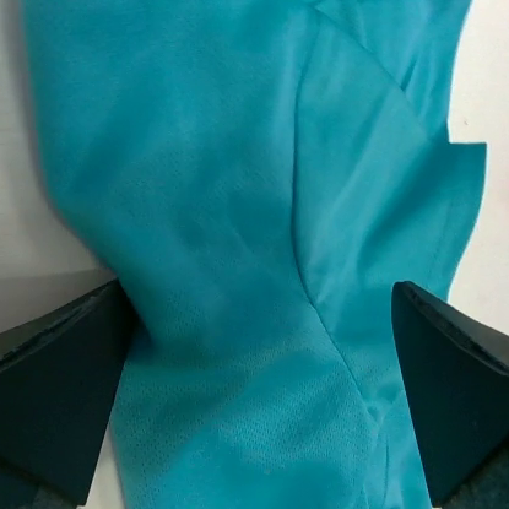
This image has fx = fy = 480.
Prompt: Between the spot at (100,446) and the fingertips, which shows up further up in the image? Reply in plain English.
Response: The fingertips are further up in the image.

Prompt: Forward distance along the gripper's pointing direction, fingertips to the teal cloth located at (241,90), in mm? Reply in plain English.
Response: Counting only the direction the gripper points, the teal cloth located at (241,90) is ahead of the jaw tips by 57 millimetres.

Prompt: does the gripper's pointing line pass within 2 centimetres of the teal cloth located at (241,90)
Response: Nope

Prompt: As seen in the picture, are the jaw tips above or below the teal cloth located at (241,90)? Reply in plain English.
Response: The jaw tips appear below the teal cloth located at (241,90) in the picture.

